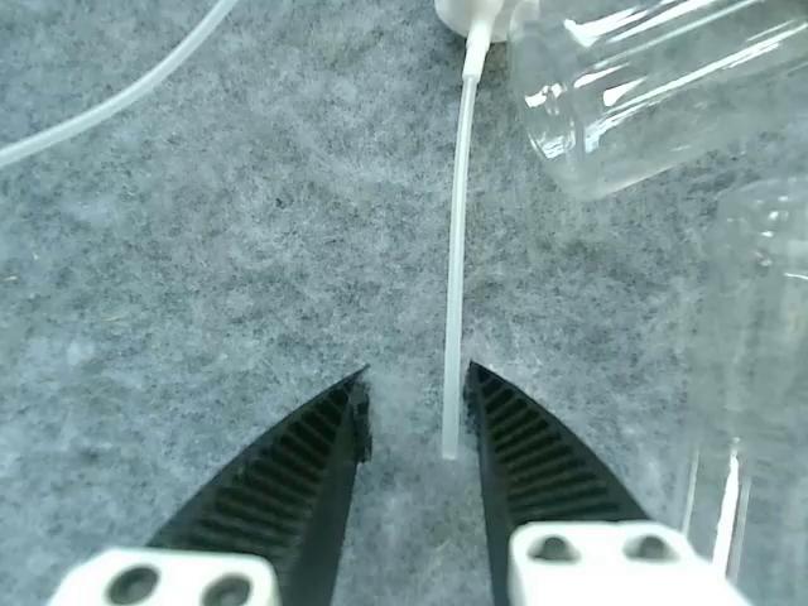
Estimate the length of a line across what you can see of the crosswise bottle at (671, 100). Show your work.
True span ≈ 6.0 cm
Edges: (516, 100), (777, 100)
Span in the image = 777 - 516 = 261 px
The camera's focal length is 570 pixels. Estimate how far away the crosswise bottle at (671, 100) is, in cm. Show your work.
Distance from the camera = focal length * true span / span in the image = 570 * 6.0 / 261 = 13.1 cm
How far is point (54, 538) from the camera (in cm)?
13.5
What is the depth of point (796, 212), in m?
0.130
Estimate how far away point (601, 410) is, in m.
0.129
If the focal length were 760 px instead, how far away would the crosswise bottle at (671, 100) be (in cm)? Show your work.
Distance from the camera = focal length * true span / span in the image = 760 * 6.0 / 261 = 17.5 cm
